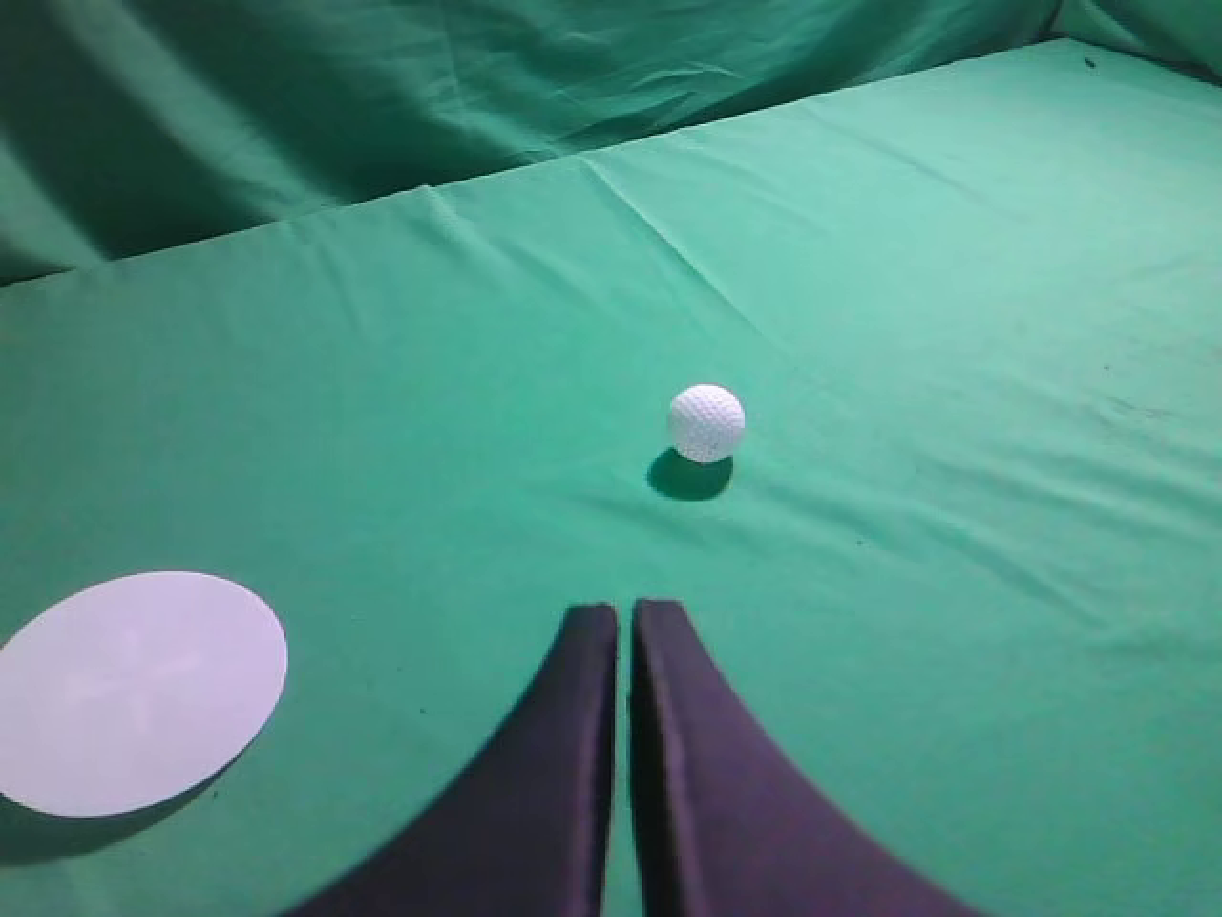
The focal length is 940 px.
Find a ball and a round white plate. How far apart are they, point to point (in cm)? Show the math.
Ball: at (707, 411), depth ~ 46.1 cm
Round white plate: at (142, 682), depth ~ 39.0 cm
Gap in the image plane ~ 26.6 cm
Depth gap = 46.1 - 39.0 = 7.1 cm
Straight-line distance = sqrt(gap in the image plane**2 + depth gap**2) = sqrt(26.6**2 + 7.1**2) = 27.5 cm
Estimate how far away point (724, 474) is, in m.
0.48
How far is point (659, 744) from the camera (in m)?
0.09
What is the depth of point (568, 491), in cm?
47.5
